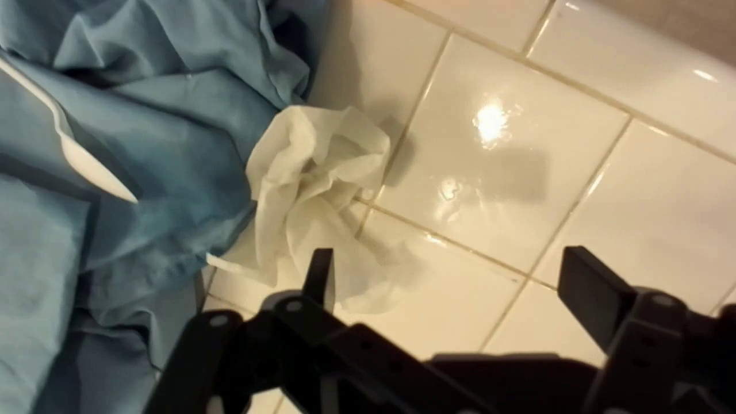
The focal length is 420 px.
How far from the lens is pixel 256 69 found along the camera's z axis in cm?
20.1

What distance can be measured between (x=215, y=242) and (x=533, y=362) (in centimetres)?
20.3

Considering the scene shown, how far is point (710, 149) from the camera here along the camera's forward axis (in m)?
0.232

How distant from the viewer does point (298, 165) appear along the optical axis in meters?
0.217

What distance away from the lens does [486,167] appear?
9.86 inches

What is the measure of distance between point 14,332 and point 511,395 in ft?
0.851

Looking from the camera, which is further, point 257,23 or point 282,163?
point 282,163

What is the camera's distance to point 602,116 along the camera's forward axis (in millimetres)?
234

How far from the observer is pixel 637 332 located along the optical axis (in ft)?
0.310

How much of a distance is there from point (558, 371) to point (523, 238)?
178 millimetres

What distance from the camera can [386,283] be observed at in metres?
0.280

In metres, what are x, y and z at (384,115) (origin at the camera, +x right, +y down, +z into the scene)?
(0.008, -0.056, 0.250)

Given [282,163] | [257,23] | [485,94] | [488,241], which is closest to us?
[257,23]

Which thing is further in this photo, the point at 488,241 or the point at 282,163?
the point at 488,241

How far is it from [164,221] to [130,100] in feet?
0.208

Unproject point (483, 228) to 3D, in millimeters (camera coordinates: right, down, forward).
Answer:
(70, 12, 262)

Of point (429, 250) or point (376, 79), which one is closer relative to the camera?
point (376, 79)

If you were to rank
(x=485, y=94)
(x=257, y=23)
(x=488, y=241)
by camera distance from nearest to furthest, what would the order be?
(x=257, y=23) → (x=485, y=94) → (x=488, y=241)

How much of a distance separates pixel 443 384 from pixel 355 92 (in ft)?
0.656

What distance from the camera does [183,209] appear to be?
0.738 ft

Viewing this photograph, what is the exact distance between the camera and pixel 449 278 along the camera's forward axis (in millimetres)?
275

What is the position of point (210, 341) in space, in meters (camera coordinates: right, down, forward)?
(-0.038, 0.031, 0.099)

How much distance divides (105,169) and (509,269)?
0.759ft
